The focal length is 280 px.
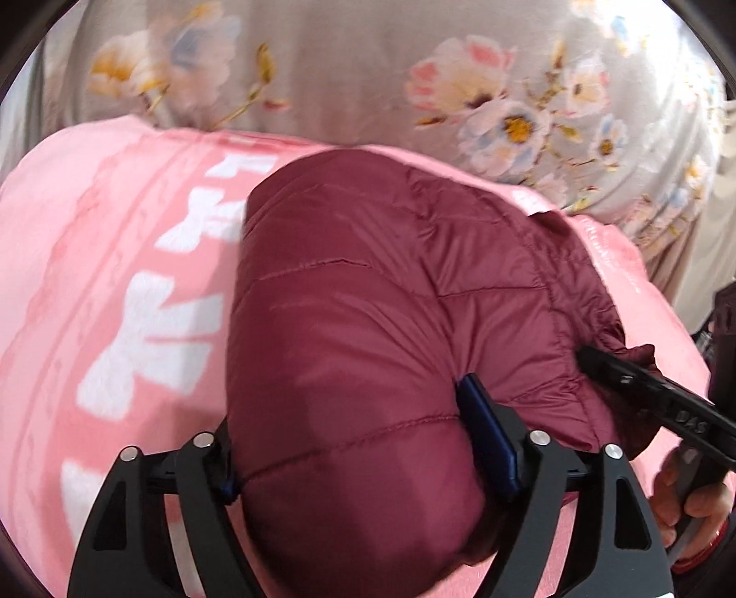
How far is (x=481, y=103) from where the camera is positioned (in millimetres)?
381

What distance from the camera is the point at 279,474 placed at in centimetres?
6.3

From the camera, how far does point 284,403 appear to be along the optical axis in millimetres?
75

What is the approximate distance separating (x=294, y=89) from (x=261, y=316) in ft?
1.375

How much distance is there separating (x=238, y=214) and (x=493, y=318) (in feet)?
0.838

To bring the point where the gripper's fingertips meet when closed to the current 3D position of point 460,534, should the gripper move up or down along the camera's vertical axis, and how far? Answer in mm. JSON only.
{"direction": "down", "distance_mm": 29}

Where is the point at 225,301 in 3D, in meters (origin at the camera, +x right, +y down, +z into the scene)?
(-0.101, -0.005, 0.182)

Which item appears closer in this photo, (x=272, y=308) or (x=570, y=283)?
(x=272, y=308)

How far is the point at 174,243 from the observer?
0.204 metres

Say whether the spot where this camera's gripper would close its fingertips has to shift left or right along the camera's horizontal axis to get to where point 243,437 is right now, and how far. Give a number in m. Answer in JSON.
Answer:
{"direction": "left", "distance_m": 0.038}

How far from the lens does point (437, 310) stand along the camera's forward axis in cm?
12.5

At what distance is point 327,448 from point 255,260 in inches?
3.59

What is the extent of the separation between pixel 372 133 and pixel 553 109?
1.269 ft

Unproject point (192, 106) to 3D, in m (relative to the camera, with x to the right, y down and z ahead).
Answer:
(-0.286, -0.328, 0.305)

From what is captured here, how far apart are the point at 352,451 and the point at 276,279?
0.072m

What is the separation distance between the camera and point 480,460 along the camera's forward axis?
0.260ft

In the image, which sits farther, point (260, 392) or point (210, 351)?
point (210, 351)

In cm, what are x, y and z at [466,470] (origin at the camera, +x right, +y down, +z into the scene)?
(3.0, 5.0, 7.4)

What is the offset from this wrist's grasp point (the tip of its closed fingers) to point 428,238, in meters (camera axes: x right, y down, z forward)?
(0.033, -0.074, 0.021)

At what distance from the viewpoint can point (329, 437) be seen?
6.8 cm

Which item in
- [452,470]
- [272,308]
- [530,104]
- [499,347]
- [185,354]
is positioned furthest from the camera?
[530,104]

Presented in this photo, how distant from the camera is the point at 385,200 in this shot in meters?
0.159

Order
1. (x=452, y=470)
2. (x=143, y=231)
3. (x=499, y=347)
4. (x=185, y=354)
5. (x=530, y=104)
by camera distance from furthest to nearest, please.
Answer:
1. (x=530, y=104)
2. (x=143, y=231)
3. (x=185, y=354)
4. (x=499, y=347)
5. (x=452, y=470)

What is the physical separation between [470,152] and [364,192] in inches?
18.21

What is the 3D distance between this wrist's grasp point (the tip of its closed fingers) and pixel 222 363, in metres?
0.086

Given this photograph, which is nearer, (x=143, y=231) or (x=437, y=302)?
(x=437, y=302)

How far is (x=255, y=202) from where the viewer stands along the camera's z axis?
0.603 ft
